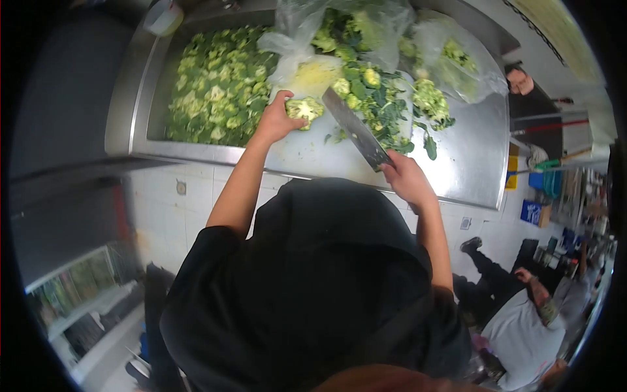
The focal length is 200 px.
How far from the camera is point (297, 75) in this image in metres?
0.482

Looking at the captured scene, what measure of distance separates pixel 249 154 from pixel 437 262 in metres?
0.432

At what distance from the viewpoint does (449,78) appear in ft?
1.374

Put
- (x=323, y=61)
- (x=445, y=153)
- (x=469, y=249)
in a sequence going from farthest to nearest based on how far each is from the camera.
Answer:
1. (x=469, y=249)
2. (x=445, y=153)
3. (x=323, y=61)

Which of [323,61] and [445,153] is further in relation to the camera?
[445,153]

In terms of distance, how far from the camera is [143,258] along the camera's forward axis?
5.169 ft

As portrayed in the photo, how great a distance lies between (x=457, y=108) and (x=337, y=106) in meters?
0.432

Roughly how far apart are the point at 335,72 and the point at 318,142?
0.669 feet

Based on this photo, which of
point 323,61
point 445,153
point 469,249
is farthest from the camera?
point 469,249

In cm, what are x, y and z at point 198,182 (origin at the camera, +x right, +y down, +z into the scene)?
(-93.3, -4.9, 138.3)

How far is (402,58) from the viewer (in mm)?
466

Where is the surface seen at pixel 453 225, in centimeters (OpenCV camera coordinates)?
(117.4, 31.3, 140.9)

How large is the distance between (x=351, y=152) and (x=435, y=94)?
0.999 feet

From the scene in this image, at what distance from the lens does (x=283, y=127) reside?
1.344 feet

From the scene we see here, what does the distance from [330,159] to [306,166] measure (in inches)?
2.53

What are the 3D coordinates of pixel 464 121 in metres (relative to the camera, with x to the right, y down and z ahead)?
(0.484, -0.222, 0.497)

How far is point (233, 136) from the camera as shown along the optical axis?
25.32 inches

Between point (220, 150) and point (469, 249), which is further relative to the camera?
point (469, 249)

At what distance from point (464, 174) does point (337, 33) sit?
0.589m

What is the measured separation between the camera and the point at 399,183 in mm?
344

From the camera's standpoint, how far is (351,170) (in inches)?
20.36

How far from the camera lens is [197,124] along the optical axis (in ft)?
2.065
